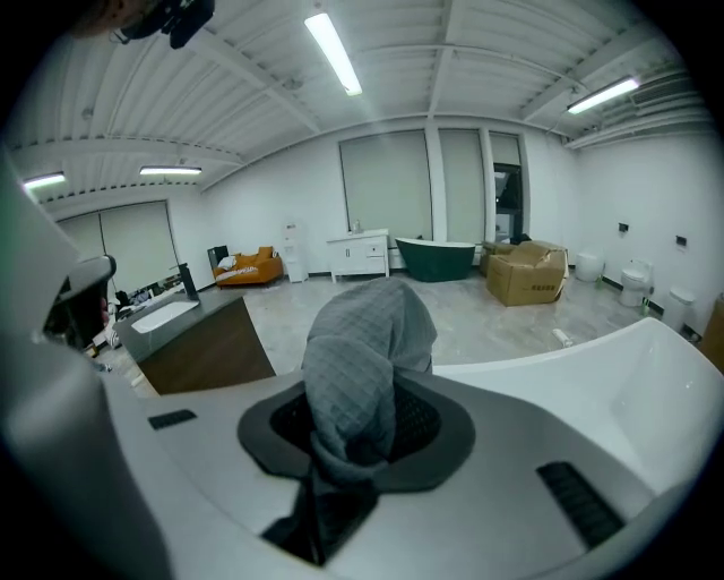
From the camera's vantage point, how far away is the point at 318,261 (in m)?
3.45

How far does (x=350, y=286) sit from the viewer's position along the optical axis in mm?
2800

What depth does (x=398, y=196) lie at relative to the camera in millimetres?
2806

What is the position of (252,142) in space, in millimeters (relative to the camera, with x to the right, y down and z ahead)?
(-2022, -2665, 2329)

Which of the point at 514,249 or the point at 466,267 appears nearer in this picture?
the point at 514,249

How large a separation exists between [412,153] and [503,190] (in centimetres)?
187.6

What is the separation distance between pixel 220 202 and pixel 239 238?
1.18 metres

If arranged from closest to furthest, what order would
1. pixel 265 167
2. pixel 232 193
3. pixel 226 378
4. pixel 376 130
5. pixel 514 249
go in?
pixel 226 378 < pixel 514 249 < pixel 376 130 < pixel 265 167 < pixel 232 193

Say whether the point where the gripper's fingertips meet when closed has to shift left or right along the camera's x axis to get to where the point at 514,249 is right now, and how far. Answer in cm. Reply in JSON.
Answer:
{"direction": "right", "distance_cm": 206.3}

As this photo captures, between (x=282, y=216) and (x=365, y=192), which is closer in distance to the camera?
(x=365, y=192)

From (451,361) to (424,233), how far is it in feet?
8.04

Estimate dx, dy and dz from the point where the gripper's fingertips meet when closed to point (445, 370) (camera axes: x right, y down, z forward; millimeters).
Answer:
(230, 176, 287)

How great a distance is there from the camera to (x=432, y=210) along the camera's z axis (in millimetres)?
2698

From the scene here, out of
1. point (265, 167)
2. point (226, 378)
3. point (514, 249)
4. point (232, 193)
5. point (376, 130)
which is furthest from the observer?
point (232, 193)

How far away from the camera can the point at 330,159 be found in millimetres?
2707

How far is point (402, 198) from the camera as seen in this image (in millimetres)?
2811

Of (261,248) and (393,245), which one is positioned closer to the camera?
(393,245)

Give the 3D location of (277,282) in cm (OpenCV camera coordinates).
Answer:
(-181.1, -3.0, 351.9)

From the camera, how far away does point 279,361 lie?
4.186 ft

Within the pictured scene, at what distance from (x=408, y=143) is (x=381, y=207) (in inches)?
49.81

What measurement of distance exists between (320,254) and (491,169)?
3.55 m

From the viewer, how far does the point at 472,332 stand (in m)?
1.30

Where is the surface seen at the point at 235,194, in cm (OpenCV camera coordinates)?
(-298.1, -214.6, 327.2)

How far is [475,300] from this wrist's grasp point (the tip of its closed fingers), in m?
2.17

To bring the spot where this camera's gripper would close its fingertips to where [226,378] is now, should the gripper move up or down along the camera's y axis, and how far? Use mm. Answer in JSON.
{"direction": "down", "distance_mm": 312}

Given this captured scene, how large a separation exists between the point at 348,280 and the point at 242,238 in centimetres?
295.0

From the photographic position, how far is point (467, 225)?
2698 millimetres
